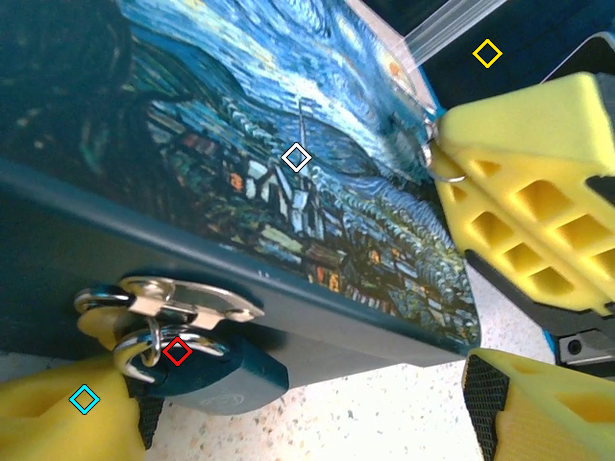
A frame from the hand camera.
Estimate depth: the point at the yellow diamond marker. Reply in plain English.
The point at the yellow diamond marker lies at roughly 55.4cm from the camera.
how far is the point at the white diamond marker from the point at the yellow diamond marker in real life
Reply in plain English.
The vector from the point at the yellow diamond marker to the point at the white diamond marker has a length of 60.8cm.
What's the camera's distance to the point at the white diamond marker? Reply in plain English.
From the look of it, the point at the white diamond marker is 7.2cm from the camera.
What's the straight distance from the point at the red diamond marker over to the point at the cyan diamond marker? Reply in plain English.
The segment joining the point at the red diamond marker and the point at the cyan diamond marker has a length of 1.9cm.
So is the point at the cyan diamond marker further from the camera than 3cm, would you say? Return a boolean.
True
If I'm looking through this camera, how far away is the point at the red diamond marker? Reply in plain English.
From where the picture was taken, the point at the red diamond marker is about 8.0cm away.
